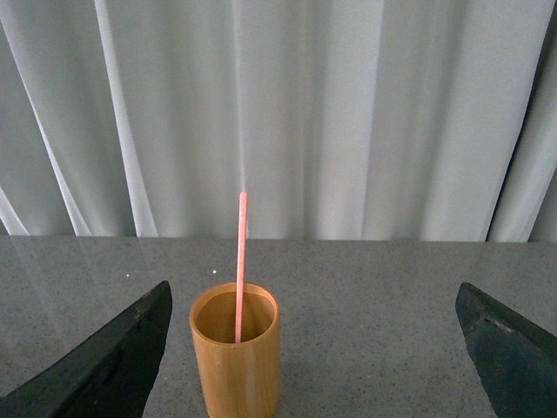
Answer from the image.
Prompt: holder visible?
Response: yes

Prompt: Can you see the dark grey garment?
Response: no

